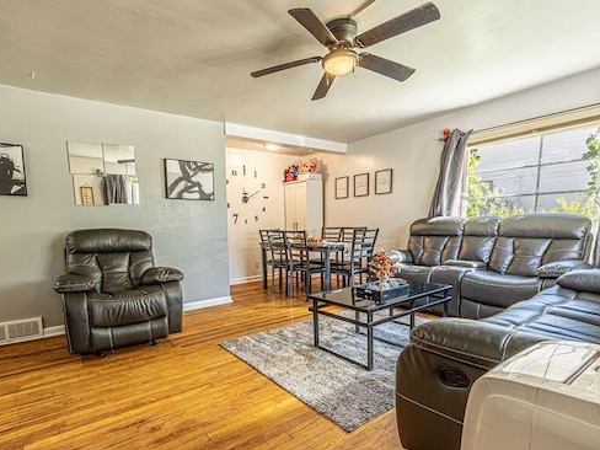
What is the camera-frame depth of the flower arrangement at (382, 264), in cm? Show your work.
Edges: (381, 249), (381, 279)
Real size across the line of sight ≈ 23.0 cm
Apparent size = 279 − 249 = 30 px
Focal length ≈ 330 px
Distance from the camera = focal length × real size ÷ apparent size = 330 × 23.0 ÷ 30 = 253.0 cm
